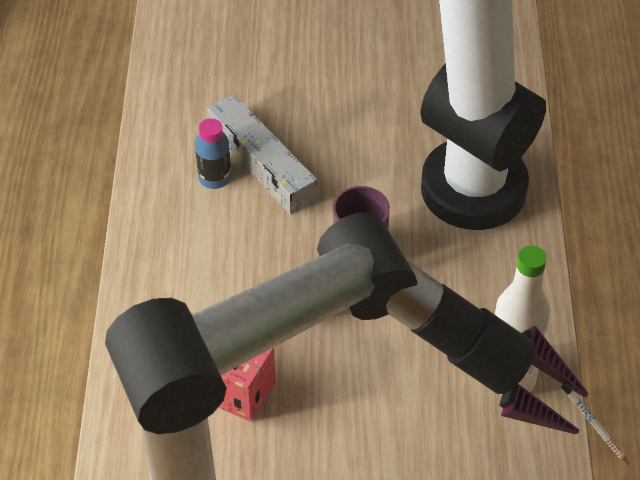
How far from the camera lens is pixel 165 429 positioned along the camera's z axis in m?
1.07

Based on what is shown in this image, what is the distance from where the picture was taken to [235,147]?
195.2cm

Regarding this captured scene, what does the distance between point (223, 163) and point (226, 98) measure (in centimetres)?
12.0

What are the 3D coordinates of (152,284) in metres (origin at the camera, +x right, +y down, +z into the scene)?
(-0.209, 0.055, 1.835)

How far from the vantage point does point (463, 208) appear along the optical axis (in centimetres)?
186.6

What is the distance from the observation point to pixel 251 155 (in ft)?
6.29

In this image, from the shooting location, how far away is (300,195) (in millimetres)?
1889

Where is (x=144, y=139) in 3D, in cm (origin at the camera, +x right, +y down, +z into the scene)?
(-23.7, -13.6, 198.9)

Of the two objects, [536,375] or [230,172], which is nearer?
[536,375]

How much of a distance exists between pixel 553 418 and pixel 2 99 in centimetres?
213.2

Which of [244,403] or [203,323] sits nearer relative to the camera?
[203,323]

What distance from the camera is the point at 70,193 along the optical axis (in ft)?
10.17

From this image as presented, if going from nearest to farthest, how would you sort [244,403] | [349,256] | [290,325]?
[290,325], [349,256], [244,403]

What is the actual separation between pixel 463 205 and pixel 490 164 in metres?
0.10

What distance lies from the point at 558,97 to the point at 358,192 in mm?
1546

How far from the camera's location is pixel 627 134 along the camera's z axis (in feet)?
10.50

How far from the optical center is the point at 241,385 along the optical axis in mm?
1656
